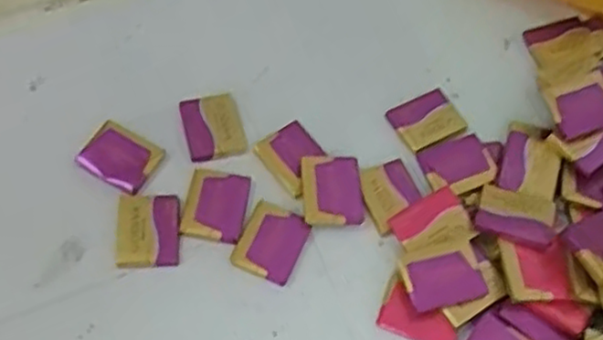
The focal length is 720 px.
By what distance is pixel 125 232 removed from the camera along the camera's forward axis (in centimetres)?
37.1

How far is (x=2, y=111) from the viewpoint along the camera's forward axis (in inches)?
16.38

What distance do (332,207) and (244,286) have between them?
2.45 inches

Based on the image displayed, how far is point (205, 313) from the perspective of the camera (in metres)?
0.360

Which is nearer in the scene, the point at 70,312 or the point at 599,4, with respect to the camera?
the point at 70,312

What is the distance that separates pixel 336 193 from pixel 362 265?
0.135 feet

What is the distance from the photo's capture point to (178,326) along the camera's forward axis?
0.356 metres

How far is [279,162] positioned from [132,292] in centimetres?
10.5

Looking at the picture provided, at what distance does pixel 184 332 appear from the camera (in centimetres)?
35.4

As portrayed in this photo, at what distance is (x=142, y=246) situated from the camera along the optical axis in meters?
0.368

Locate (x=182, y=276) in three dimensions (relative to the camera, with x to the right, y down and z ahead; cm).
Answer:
(-6.1, 5.5, 36.9)

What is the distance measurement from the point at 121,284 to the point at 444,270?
16.3cm

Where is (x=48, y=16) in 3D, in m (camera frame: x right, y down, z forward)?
(-0.159, -0.096, 0.454)

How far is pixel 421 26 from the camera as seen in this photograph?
0.465 metres

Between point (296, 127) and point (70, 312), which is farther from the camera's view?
point (296, 127)

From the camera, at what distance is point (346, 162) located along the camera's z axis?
400mm

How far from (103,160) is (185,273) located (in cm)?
7.8

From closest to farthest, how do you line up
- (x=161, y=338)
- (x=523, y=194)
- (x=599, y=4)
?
(x=161, y=338) < (x=523, y=194) < (x=599, y=4)

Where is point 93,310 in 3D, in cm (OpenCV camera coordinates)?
(-10.3, 6.9, 35.6)

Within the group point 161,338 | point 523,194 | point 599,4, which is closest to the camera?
point 161,338

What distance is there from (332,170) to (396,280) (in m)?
0.070

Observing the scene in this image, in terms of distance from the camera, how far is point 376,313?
1.203ft
